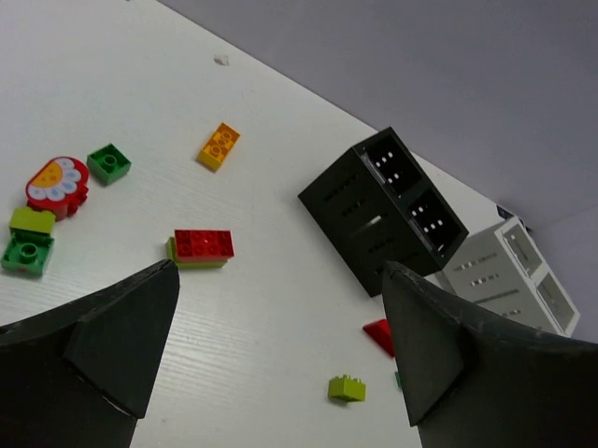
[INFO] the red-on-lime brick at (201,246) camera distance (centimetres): 39.2
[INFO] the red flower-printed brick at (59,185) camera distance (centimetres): 35.1
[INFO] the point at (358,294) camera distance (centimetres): 53.3
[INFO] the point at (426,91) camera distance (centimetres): 66.0
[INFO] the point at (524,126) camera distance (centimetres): 69.9
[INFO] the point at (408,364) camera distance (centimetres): 11.5
